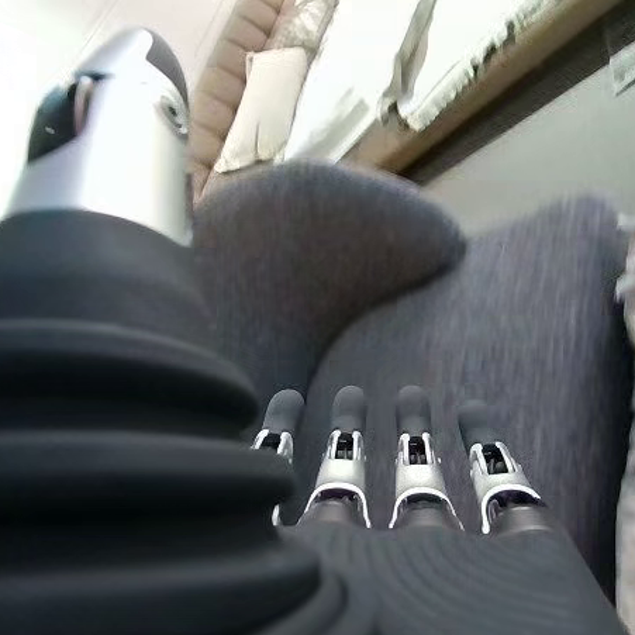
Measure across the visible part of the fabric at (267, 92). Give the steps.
True size ≈ 60.7 cm
Edge pixels: (247, 165), (280, 50)
Size in the image = √((280 − 247)² + (165 − 50)²) = 120 px
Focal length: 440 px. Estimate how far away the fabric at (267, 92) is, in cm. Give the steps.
Distance from the camera = focal length × true size ÷ size in the image = 440 × 60.7 ÷ 120 = 222.6 cm
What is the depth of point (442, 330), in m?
0.592
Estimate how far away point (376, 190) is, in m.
0.624
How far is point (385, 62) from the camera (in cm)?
129.3
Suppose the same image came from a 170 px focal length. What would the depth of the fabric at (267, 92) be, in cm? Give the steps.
Distance from the camera = focal length × true size ÷ size in the image = 170 × 60.7 ÷ 120 = 86.0 cm
